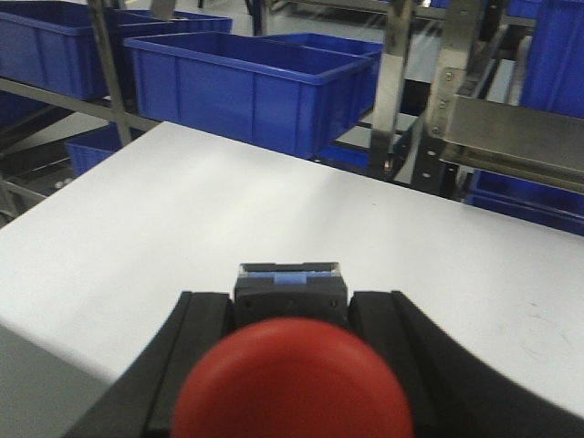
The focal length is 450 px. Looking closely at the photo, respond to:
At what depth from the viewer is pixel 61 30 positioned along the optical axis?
1.032m

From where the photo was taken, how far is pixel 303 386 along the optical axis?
2.88 inches

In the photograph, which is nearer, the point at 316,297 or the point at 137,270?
the point at 316,297

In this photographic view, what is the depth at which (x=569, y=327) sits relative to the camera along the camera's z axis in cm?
54.2

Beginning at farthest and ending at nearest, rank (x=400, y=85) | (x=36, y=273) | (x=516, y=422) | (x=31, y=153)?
(x=31, y=153) → (x=400, y=85) → (x=36, y=273) → (x=516, y=422)

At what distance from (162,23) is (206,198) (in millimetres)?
776

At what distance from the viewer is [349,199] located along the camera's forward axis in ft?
2.401

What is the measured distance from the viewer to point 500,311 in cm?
56.0

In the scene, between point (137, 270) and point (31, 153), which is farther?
point (31, 153)

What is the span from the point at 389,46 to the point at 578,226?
0.775 m

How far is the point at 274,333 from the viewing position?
7.7cm

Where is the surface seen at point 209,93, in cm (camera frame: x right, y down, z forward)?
(-17.2, -23.3, 94.5)

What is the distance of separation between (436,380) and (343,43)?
1566 millimetres

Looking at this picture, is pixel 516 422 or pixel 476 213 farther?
pixel 476 213

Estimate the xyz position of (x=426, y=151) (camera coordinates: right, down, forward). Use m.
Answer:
(0.248, -0.100, 0.835)

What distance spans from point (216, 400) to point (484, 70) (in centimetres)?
82.0

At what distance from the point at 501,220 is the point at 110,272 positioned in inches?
22.46

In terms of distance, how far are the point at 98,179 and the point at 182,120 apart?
0.294 metres

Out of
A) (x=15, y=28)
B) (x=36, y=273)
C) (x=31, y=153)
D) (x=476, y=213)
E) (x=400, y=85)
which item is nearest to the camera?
(x=36, y=273)

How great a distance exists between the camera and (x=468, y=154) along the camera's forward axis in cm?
68.6

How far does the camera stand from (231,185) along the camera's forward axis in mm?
758

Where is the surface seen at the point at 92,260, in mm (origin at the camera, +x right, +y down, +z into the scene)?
(-272, 76, 620)

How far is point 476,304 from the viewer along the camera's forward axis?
0.568 meters
